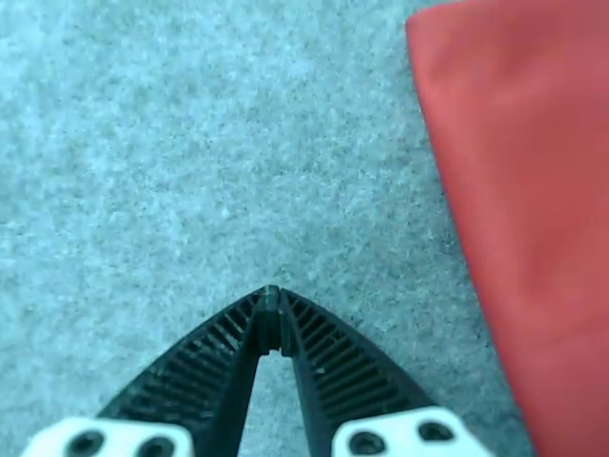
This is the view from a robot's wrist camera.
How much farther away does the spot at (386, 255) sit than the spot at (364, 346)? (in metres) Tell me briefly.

Looks like 0.041 metres.

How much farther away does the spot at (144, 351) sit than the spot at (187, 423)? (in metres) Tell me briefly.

Looks like 0.059 metres.

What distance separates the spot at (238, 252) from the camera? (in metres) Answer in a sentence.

Its depth is about 0.142 metres.

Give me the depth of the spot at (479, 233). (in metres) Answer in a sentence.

It's 0.128 metres away.

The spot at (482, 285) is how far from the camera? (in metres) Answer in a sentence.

It's roughly 0.129 metres from the lens.

